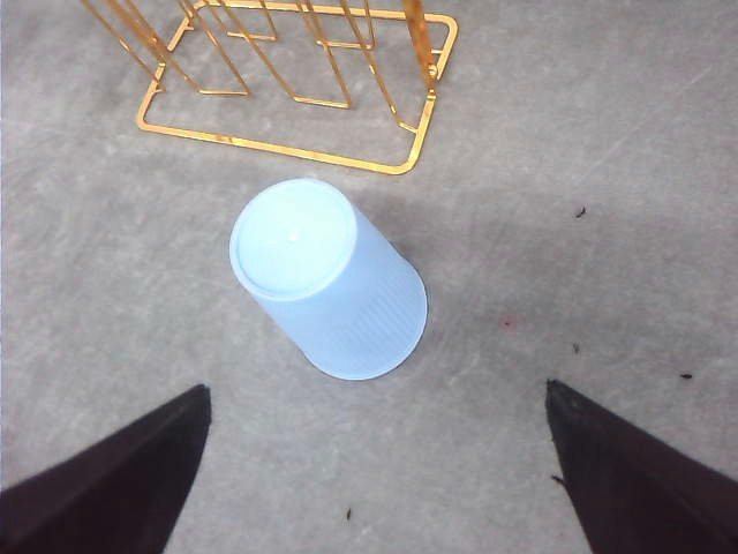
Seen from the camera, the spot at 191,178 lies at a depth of 14.9 inches.
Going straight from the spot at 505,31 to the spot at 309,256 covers 9.7 inches.
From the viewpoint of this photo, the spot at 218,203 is 14.4 inches away.
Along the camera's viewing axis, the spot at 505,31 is 14.2 inches out.
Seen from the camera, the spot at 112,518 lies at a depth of 3.3 inches.
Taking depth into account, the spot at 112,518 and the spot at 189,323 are 10.4 inches apart.
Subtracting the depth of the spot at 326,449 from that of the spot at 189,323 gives 1.9 inches.
